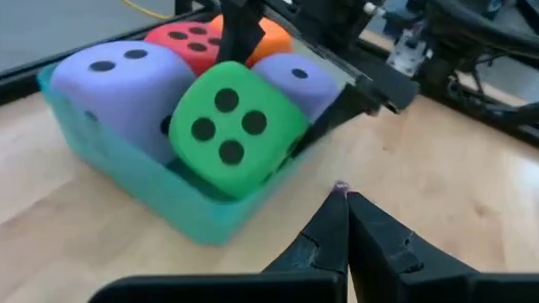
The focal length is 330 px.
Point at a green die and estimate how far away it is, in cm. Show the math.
Position in the image: (237, 126)
Edges: (185, 93), (280, 164)
Apparent size = √((280 − 185)² + (164 − 93)²) = 119 px
Physical size ≈ 8.4 cm
Depth = focal length × physical size ÷ apparent size = 330 × 8.4 ÷ 119 = 23.3 cm
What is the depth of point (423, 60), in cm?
56.9
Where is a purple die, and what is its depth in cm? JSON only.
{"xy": [124, 80], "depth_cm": 23.2}
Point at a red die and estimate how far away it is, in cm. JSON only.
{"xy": [190, 38], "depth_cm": 30.9}
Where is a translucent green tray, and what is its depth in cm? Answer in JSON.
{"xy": [208, 217], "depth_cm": 22.7}
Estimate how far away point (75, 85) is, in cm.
22.1
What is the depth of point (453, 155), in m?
0.449
